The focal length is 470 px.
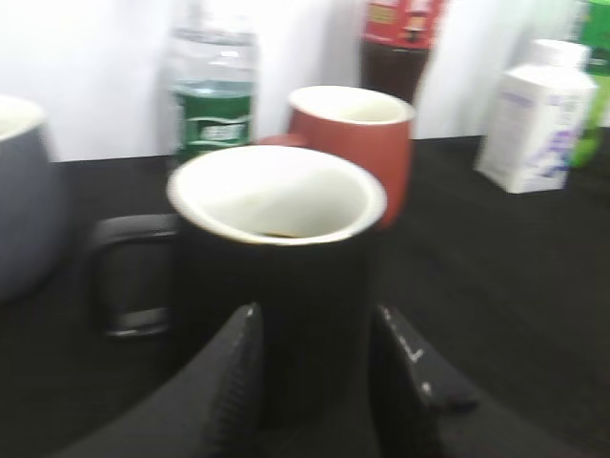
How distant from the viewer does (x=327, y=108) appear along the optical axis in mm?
327

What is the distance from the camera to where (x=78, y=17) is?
1.086 feet

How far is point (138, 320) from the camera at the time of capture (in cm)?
21.4

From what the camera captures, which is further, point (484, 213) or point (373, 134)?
point (484, 213)

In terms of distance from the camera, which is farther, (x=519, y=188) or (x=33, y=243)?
(x=519, y=188)

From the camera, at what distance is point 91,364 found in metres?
0.200

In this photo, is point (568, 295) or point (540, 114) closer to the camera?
point (568, 295)

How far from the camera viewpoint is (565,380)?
0.219 m

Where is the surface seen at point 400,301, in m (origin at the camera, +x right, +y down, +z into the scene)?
(0.052, 0.048, 0.256)

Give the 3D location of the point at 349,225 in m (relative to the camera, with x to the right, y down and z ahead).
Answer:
(0.017, 0.005, 0.183)

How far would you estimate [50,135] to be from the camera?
14.04 inches

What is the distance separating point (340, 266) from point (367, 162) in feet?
0.427

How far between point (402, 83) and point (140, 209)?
21.2 centimetres

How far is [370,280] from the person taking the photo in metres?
0.271

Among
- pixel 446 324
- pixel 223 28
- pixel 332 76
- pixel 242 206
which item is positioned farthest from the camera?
pixel 332 76

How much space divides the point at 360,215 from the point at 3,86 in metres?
0.293

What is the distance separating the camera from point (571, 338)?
0.246 m

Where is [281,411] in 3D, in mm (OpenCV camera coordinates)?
(-9, 74, 176)

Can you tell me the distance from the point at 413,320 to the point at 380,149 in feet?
0.326

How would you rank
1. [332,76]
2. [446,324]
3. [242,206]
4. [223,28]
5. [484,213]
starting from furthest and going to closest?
[332,76] → [484,213] → [223,28] → [446,324] → [242,206]

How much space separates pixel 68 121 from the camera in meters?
0.357

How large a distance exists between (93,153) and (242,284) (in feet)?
0.909

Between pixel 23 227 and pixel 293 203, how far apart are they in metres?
0.123
